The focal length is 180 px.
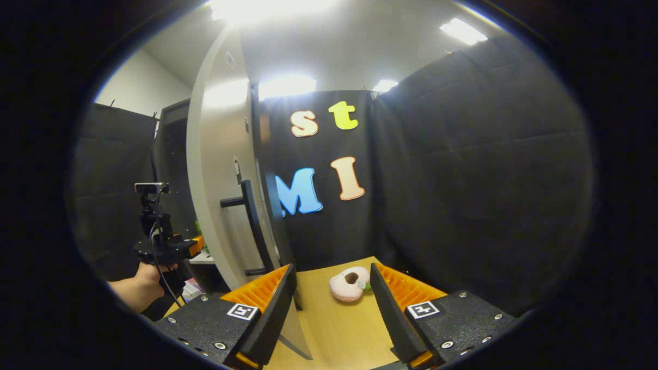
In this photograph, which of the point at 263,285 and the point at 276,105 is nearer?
the point at 263,285

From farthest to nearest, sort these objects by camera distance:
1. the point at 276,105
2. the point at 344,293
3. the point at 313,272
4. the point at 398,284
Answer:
1. the point at 276,105
2. the point at 313,272
3. the point at 344,293
4. the point at 398,284

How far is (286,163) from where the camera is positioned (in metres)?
1.086

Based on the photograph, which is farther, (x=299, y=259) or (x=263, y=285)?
(x=299, y=259)

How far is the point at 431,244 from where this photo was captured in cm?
76.7

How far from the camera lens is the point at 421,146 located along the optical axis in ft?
2.663

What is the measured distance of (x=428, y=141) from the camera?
2.515 feet

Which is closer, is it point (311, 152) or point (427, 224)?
point (427, 224)

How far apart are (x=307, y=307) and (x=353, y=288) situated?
0.210 m

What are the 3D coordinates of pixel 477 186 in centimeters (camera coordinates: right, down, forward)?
(63.7, 0.5, 53.9)

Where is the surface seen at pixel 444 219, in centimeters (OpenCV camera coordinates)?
(57.5, 18.9, 70.5)

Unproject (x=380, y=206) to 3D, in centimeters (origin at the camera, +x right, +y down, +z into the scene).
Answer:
(33.2, 15.8, 108.0)

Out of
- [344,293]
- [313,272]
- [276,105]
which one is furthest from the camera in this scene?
[276,105]

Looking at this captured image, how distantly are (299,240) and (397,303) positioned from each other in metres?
0.986

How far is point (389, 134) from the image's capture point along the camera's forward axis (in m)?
1.031

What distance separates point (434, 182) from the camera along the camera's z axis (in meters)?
0.760

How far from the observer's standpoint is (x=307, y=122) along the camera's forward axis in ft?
3.813

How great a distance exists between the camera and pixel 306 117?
1168 mm

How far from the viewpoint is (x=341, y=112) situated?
1198mm

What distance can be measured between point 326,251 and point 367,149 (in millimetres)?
800

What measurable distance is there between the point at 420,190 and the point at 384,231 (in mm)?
401

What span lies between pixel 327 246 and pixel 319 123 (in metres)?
0.943

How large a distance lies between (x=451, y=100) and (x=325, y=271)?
1.150m
